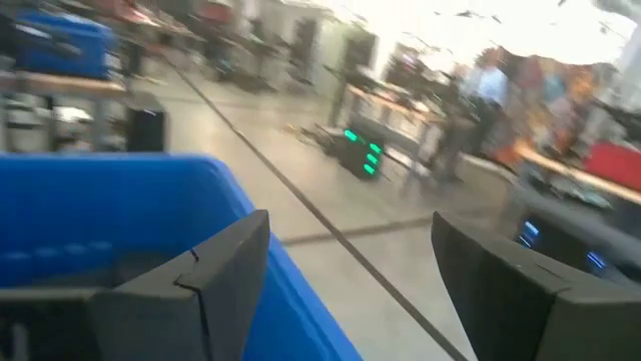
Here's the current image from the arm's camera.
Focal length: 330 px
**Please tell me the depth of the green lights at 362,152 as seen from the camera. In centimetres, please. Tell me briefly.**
The depth is 345 cm.

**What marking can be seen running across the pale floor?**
Long, thin dark lines run across the pale floor.

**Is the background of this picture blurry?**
Yes, the background is quite blurry.

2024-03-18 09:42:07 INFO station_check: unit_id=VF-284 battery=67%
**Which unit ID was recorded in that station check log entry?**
The unit ID recorded in the log entry is VF-284.

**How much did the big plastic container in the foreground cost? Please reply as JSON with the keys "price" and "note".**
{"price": null, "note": "The photo doesn't show what the container cost, so I can't tell."}

